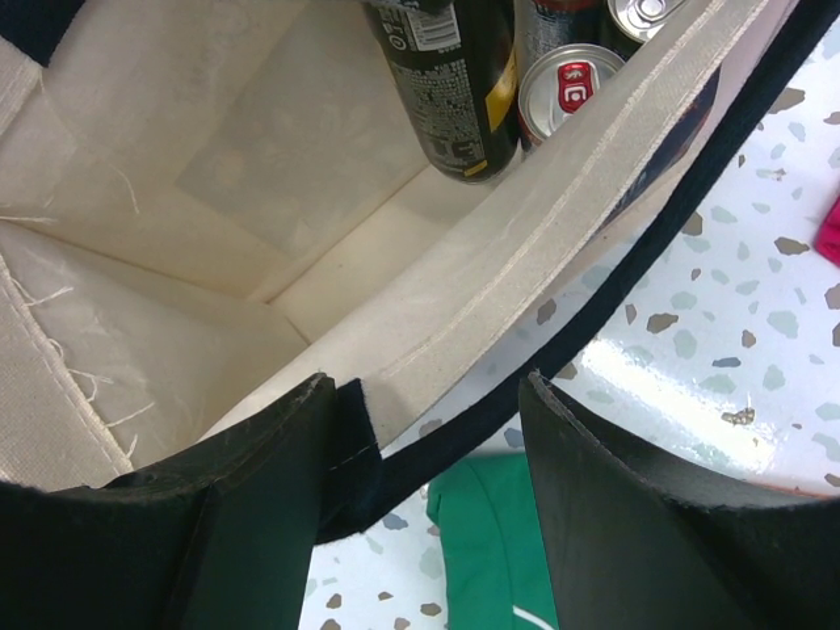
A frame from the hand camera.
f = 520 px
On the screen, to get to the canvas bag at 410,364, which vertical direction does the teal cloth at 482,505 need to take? up
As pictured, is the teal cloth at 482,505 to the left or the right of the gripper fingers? right
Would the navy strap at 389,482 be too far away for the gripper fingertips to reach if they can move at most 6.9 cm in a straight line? nope
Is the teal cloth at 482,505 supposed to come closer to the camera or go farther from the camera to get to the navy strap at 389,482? closer
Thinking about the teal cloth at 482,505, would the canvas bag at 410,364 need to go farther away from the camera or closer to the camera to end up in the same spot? farther
